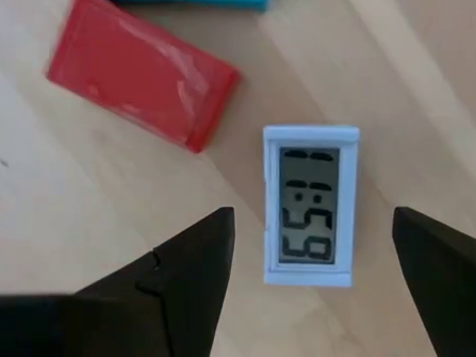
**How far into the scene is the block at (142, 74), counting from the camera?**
0.123 m

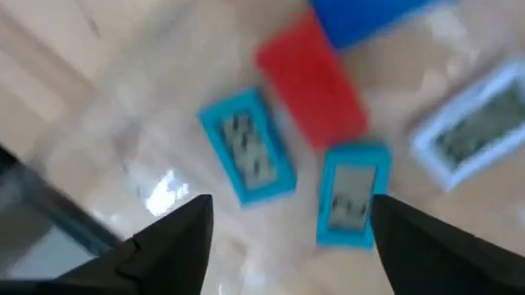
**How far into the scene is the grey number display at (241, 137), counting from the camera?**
0.189 m

